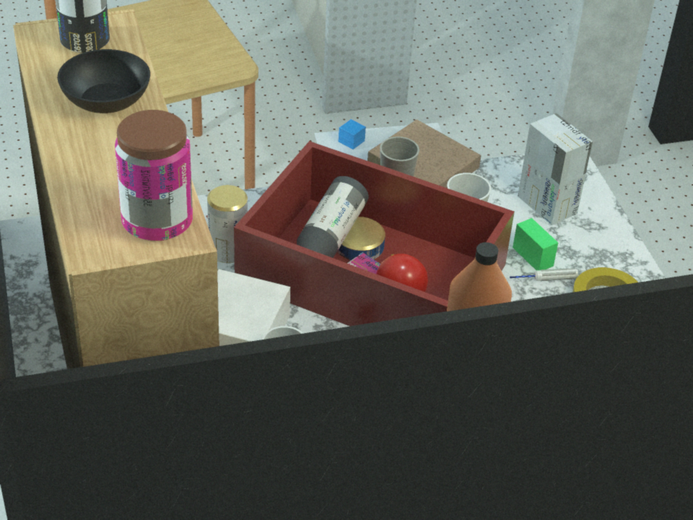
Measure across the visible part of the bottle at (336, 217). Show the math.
Actual size ≈ 6.6 cm
Endpoints: (317, 206), (351, 227)
Size in pixels = √((351 - 317)² + (227 - 206)²) = 40 px
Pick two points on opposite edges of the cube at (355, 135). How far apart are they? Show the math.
Actual size ≈ 5.6 cm
Endpoints: (339, 127), (365, 140)
Size in pixels = √((365 - 339)² + (140 - 127)²) = 29 px
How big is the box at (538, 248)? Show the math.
Actual size ≈ 9.0 cm
Endpoints: (516, 226), (554, 263)
Size in pixels = √((554 - 516)² + (263 - 226)²) = 53 px
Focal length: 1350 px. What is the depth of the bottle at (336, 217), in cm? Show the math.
Depth = focal length · actual size / size in pixels = 1350 · 6.6 / 40 = 222.8 cm
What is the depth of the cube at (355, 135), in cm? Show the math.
Depth = focal length · actual size / size in pixels = 1350 · 5.6 / 29 = 260.7 cm
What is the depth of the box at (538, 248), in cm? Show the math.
Depth = focal length · actual size / size in pixels = 1350 · 9.0 / 53 = 229.2 cm
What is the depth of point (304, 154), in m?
2.294
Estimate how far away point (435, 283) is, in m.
2.243
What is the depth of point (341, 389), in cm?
163.5
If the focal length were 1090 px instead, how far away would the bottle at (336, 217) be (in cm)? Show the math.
Depth = focal length · actual size / size in pixels = 1090 · 6.6 / 40 = 179.8 cm
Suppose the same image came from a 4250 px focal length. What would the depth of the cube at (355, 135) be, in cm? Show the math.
Depth = focal length · actual size / size in pixels = 4250 · 5.6 / 29 = 820.7 cm
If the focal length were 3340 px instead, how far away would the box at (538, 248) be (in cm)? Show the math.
Depth = focal length · actual size / size in pixels = 3340 · 9.0 / 53 = 567.2 cm
